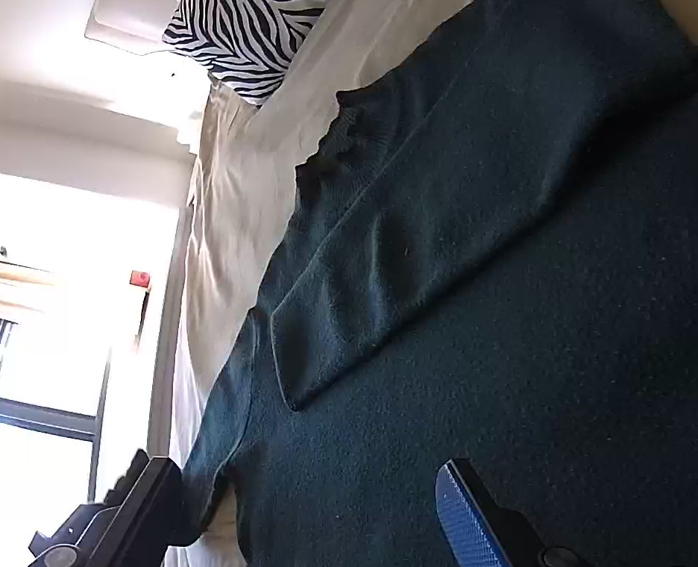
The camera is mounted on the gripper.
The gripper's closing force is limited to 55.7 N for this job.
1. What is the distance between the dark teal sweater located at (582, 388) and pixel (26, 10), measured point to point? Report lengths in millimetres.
2258 mm
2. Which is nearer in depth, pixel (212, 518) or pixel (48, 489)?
pixel (212, 518)
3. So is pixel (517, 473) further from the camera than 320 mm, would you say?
no
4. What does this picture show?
A dark knitted garment lies partly folded on a pale cloth-covered surface beside a bright window, with gripper fingers at the bottom edge.
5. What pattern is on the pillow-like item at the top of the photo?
It has black and white zebra stripes.
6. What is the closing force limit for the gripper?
The closing force limit is 55.7 N.
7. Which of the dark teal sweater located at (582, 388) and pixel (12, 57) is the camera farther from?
pixel (12, 57)
